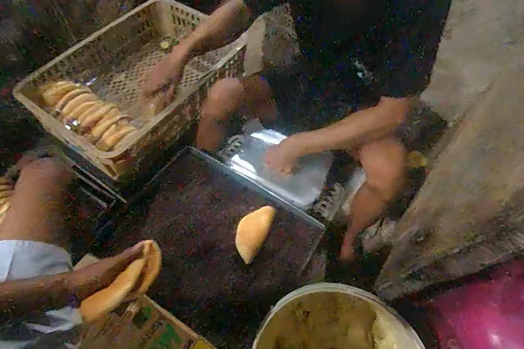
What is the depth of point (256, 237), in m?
0.726
